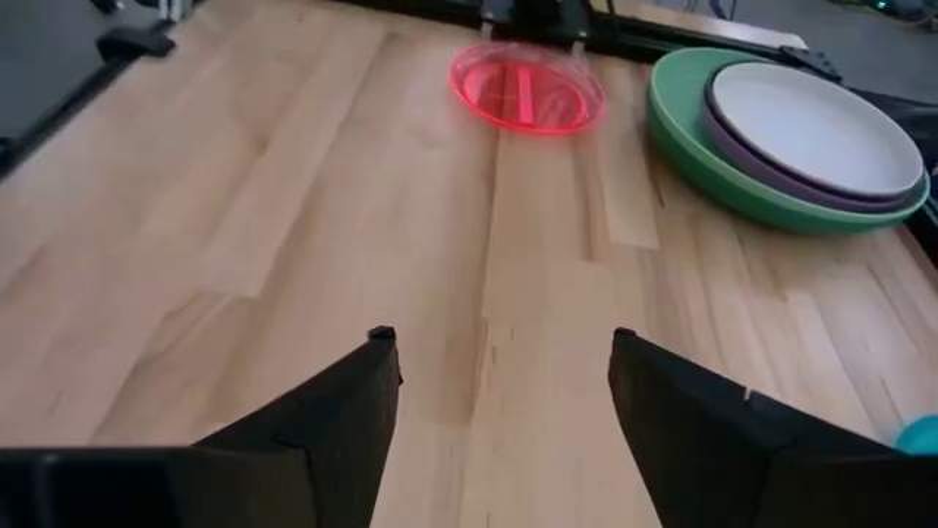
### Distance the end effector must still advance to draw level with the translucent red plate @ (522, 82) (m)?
0.425 m.

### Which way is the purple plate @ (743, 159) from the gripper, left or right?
Right.

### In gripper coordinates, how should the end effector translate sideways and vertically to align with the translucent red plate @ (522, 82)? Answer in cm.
4.6 cm right, 6.3 cm up.

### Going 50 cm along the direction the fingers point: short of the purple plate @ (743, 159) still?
No.

